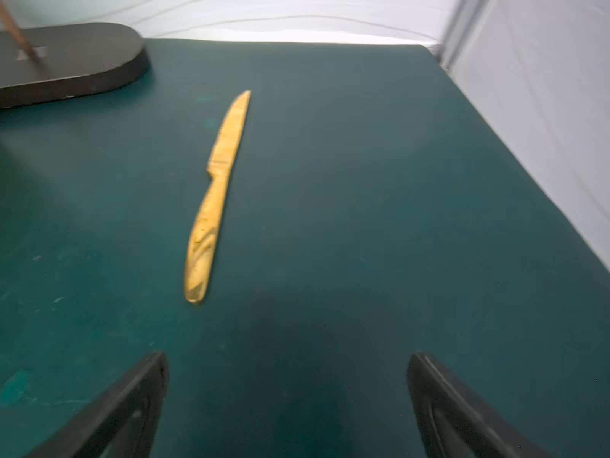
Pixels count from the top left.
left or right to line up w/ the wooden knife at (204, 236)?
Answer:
left
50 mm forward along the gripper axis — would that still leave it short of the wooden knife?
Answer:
yes
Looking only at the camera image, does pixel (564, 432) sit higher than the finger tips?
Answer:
no
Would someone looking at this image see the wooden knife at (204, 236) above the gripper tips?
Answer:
yes
